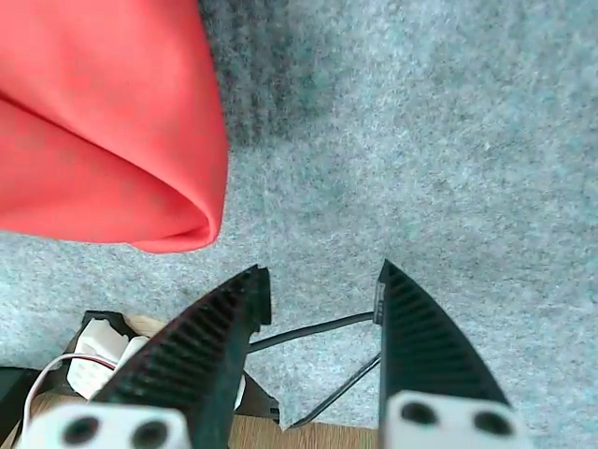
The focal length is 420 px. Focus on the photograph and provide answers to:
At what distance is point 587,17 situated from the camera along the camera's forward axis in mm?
128

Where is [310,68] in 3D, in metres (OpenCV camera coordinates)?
(0.006, -0.053, 0.151)

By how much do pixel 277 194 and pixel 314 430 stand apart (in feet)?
0.606

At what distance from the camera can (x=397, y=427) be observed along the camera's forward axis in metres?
0.073

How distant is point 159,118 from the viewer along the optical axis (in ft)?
0.365

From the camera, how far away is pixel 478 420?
7.4cm

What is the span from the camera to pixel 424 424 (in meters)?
0.074

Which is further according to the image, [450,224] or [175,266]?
[175,266]

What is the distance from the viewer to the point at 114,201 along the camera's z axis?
11.6 cm

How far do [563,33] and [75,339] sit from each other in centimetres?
28.5

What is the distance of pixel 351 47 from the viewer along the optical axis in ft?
0.475

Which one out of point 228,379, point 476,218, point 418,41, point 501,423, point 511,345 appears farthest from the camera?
point 511,345

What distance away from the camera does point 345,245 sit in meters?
0.195

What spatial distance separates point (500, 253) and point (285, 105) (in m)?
0.112

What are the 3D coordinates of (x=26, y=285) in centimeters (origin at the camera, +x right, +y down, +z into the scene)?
(-15.4, 3.8, 24.6)

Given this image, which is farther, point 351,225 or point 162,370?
point 351,225

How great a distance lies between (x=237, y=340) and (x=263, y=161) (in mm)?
88

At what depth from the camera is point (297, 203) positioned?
0.607 feet

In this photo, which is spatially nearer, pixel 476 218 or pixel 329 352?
pixel 476 218

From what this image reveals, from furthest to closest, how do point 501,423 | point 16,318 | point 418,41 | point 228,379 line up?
point 16,318 → point 418,41 → point 228,379 → point 501,423

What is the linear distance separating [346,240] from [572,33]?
111 mm

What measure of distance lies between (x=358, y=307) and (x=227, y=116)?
0.115 metres

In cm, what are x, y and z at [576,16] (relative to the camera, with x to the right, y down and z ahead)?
(8.6, -6.2, 12.9)
